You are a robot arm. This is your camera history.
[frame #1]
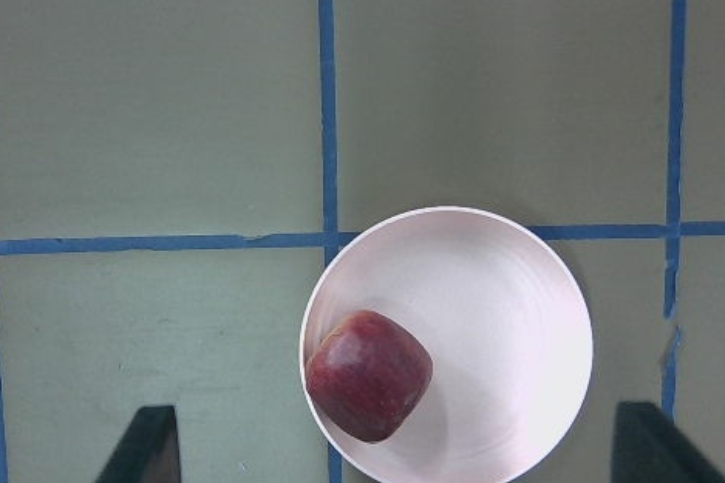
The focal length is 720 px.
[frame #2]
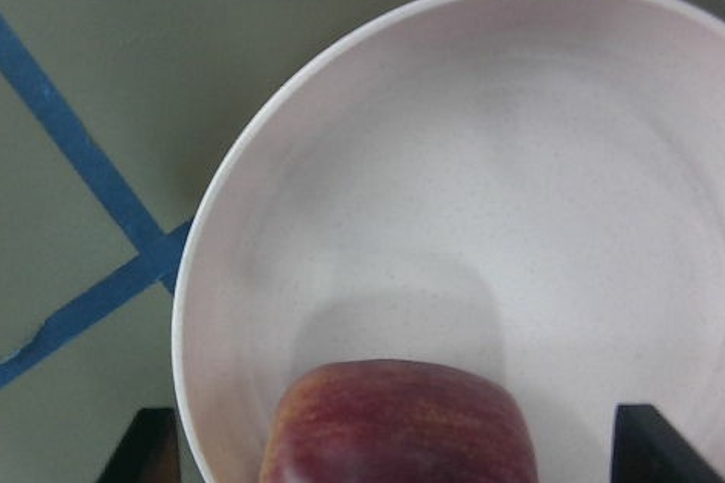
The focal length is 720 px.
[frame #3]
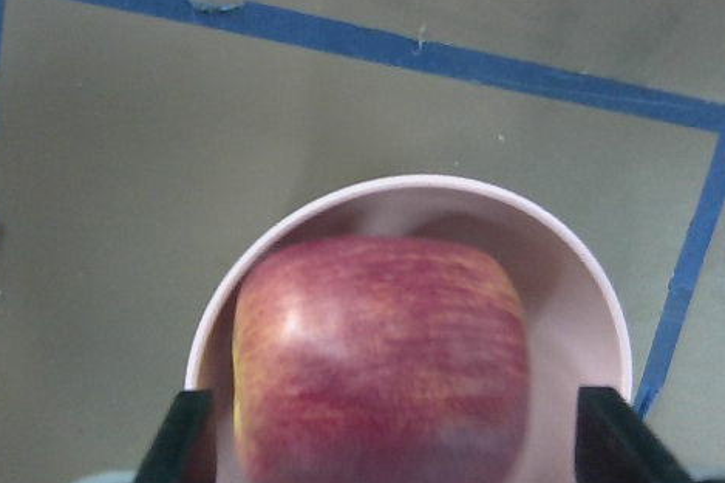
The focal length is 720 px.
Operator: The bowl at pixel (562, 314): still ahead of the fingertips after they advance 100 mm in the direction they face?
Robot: no
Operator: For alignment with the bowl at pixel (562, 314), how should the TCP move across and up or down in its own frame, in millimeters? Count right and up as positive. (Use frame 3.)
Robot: [52, 7]
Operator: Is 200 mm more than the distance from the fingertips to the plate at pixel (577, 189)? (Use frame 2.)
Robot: yes
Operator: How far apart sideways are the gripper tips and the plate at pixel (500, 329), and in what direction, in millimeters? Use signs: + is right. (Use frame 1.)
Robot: 91
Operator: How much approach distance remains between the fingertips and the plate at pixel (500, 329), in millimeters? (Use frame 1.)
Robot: 338
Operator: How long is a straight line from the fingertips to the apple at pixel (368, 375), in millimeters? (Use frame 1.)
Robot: 276
